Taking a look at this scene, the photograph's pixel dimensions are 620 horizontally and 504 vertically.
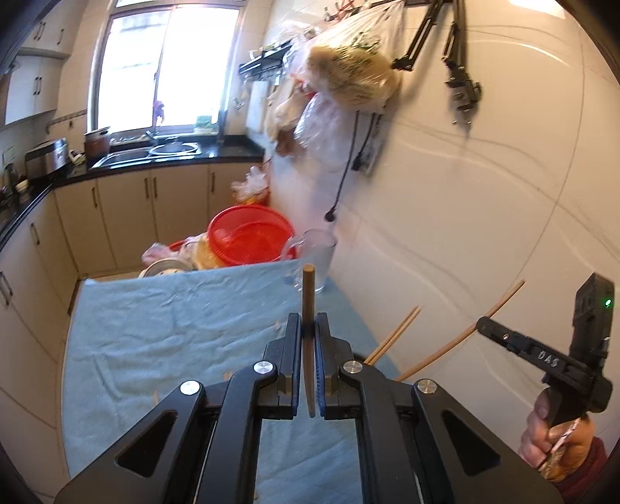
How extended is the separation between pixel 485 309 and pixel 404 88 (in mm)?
548

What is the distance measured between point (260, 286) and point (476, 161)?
570mm

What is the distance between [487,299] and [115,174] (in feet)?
5.515

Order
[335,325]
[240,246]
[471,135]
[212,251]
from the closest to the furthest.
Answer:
1. [471,135]
2. [335,325]
3. [212,251]
4. [240,246]

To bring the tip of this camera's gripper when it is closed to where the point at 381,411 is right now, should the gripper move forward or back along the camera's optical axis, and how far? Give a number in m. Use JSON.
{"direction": "back", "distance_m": 0.074}

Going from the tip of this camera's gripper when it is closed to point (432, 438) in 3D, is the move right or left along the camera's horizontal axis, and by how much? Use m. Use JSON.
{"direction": "right", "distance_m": 0.033}

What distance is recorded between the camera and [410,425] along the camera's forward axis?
58mm

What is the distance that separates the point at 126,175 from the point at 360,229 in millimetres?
1306

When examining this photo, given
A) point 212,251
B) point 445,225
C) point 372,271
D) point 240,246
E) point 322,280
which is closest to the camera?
point 445,225

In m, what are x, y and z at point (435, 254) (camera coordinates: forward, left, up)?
(0.485, -0.289, 0.009)

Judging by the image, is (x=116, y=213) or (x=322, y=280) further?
(x=116, y=213)

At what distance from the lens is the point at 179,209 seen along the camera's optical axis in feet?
4.312

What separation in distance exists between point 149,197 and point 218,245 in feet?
2.413

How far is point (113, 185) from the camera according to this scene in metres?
0.995

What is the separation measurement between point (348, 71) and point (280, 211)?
34.49 inches

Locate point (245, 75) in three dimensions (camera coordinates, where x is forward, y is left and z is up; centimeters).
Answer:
(132.2, 45.6, 135.0)

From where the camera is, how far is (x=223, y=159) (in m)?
1.267

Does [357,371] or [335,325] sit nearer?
[357,371]

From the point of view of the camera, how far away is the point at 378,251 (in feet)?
2.132

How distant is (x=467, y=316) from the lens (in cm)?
41.7

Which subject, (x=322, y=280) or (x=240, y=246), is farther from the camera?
(x=240, y=246)

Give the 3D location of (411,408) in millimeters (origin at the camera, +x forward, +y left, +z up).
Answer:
(60, -34, -48)

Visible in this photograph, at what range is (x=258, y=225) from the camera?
102.8cm

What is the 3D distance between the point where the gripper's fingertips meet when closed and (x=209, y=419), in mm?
80

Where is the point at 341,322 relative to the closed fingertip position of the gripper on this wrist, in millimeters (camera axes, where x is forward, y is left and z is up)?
(419, -80, -117)

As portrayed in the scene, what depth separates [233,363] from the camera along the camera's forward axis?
40.5 cm

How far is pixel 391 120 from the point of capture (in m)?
0.516
